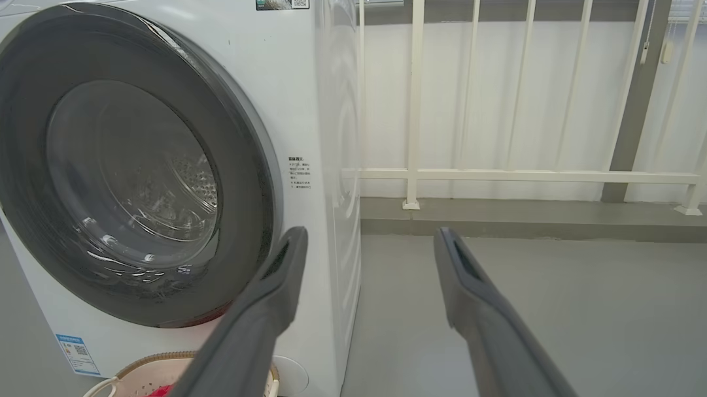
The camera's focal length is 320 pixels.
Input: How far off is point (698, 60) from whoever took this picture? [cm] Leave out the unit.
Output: 125.0
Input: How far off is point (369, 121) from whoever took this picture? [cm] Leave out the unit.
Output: 141.8
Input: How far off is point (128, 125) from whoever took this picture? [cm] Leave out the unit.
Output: 51.8
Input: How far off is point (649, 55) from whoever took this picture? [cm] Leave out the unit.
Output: 122.8
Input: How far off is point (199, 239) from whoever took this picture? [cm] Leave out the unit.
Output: 56.1
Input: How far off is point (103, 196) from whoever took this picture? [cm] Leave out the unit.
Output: 59.2
